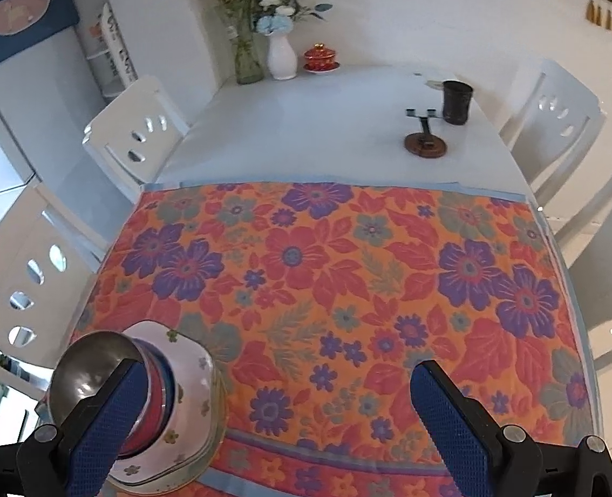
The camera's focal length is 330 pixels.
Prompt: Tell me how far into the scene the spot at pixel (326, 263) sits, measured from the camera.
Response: 45.3 cm.

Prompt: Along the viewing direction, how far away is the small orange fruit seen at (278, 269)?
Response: Can't see any small orange fruit.

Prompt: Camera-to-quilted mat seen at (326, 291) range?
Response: 42.3 cm.

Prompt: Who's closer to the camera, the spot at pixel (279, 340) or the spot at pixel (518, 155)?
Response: The spot at pixel (279, 340).

